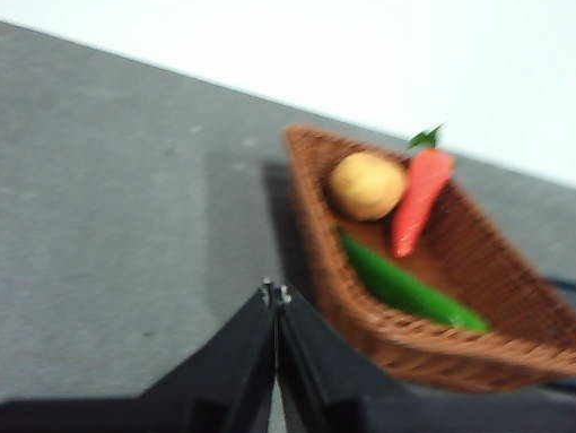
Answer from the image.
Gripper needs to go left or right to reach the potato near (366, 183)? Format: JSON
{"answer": "right"}

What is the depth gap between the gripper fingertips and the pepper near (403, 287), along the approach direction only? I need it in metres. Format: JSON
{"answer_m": 0.207}

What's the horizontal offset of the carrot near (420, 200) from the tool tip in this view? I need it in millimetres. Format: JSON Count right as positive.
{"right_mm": 137}

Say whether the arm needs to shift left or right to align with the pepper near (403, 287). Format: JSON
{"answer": "right"}

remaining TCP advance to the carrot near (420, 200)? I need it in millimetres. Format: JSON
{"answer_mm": 340}

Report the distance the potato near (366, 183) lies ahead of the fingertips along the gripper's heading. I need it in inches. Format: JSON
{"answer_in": 12.5}

